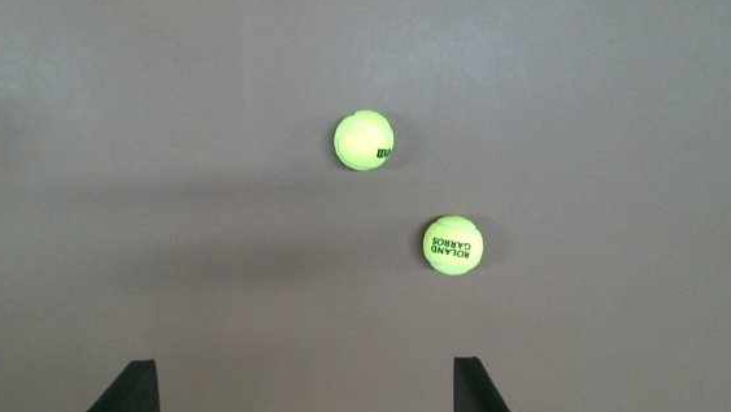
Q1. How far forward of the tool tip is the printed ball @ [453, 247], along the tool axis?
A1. 394 mm.

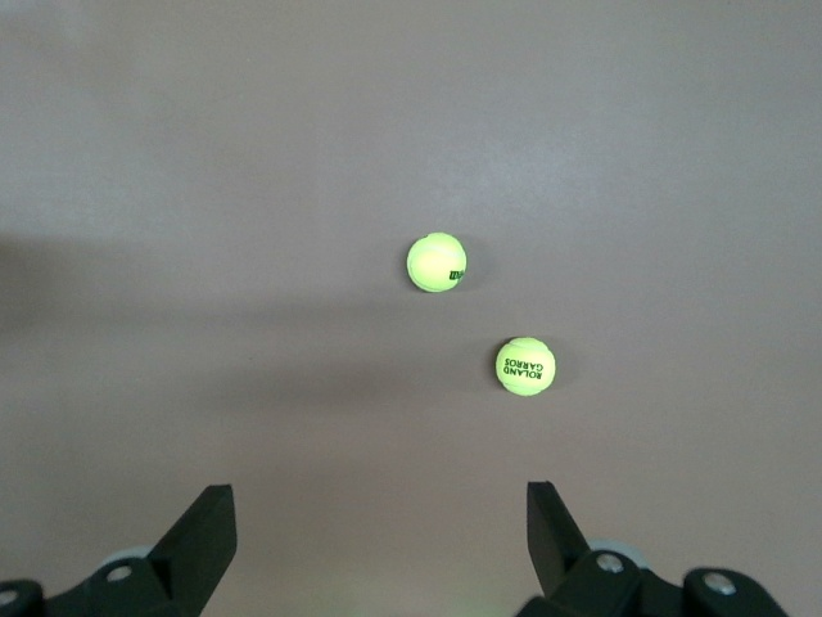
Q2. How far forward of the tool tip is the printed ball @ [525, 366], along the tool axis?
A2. 393 mm.

